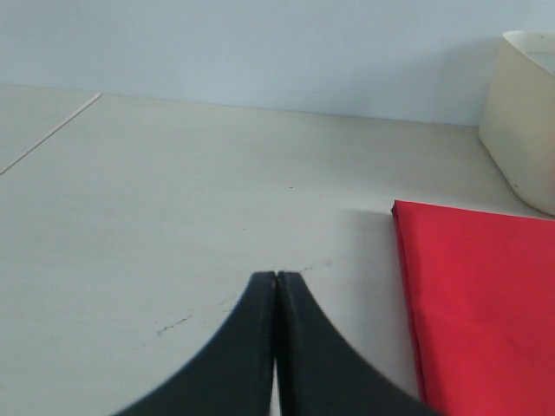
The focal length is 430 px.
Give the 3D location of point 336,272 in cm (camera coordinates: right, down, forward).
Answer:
(5.5, 7.7, 39.2)

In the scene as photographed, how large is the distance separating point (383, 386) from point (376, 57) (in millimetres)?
631

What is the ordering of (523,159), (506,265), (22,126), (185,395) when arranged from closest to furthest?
1. (185,395)
2. (506,265)
3. (523,159)
4. (22,126)

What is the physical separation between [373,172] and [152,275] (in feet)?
0.994

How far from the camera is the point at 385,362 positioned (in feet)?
1.034

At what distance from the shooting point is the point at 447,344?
307 millimetres

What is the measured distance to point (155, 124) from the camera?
2.124ft

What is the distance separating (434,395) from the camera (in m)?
0.279

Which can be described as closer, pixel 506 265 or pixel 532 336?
pixel 532 336

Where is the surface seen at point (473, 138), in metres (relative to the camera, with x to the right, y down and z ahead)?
(0.293, -0.075, 0.639)

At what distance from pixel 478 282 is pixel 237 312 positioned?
32.8 cm

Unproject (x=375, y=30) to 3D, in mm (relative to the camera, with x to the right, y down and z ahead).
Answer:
(145, -228, 620)

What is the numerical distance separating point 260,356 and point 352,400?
19 mm

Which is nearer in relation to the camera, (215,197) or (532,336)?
(532,336)

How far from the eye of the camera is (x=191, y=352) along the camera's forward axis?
12.52 inches

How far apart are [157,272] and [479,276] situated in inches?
11.07

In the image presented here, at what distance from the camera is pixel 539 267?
0.382 meters

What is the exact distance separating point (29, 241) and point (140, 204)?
4.37 inches

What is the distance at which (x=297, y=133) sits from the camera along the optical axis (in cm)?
63.7

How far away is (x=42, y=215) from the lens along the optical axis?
0.451 meters

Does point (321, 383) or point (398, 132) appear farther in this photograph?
point (398, 132)

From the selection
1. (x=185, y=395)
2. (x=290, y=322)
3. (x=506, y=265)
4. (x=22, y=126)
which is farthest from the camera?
(x=22, y=126)

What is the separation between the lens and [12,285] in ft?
1.208
